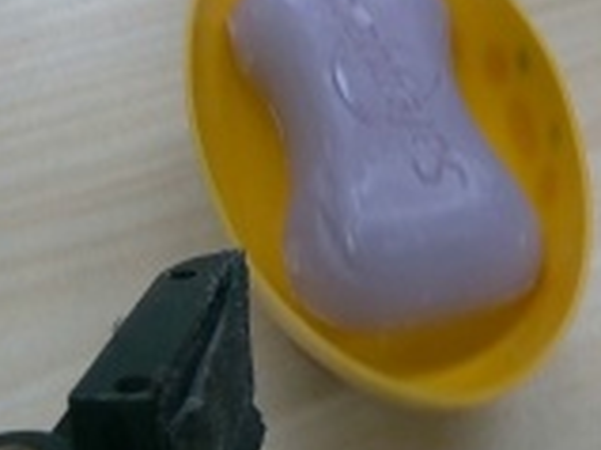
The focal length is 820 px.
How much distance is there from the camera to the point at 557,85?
0.171 meters

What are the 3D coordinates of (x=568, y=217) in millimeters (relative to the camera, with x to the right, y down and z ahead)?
(53, -2, 157)

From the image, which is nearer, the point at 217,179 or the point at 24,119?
the point at 217,179

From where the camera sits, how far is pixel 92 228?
0.675ft

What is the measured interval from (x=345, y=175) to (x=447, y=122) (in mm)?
24

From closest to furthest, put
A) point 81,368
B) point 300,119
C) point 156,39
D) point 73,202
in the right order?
point 300,119 → point 81,368 → point 73,202 → point 156,39

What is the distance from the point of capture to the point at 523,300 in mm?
151

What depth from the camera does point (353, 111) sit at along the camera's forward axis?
0.514 feet

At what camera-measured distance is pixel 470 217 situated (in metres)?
0.144

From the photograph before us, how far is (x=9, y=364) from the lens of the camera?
0.188 m

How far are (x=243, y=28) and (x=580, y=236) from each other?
8.3cm

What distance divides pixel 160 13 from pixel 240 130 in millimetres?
84

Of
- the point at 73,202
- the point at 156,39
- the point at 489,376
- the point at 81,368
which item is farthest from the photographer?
the point at 156,39

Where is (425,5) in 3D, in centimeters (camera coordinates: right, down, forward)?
(2.7, -4.7, 17.5)

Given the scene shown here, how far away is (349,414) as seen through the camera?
7.19 inches

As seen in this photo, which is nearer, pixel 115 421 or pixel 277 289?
pixel 115 421

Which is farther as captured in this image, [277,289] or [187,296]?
[277,289]

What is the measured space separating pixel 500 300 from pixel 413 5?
6.7 centimetres

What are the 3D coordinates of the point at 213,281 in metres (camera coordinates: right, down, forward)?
(-0.009, 0.006, 0.094)

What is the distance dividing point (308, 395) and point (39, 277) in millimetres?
69

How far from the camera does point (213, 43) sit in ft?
0.582

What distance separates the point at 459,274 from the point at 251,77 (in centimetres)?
6.5

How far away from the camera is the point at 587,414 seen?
0.600 ft
